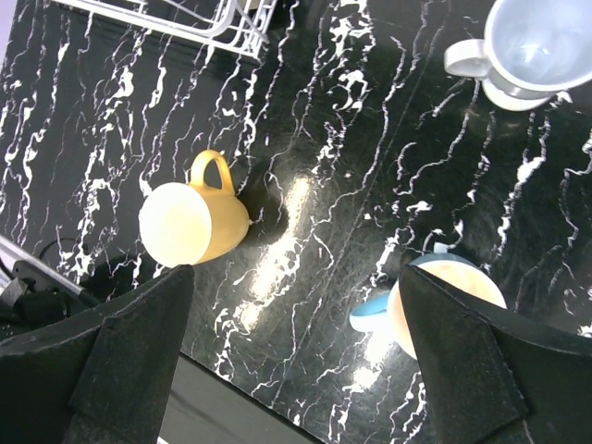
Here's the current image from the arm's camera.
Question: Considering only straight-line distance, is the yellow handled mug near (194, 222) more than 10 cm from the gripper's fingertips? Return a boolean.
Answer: true

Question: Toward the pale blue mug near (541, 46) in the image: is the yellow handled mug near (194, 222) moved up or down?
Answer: up

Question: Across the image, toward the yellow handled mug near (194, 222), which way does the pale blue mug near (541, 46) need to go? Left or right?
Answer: left

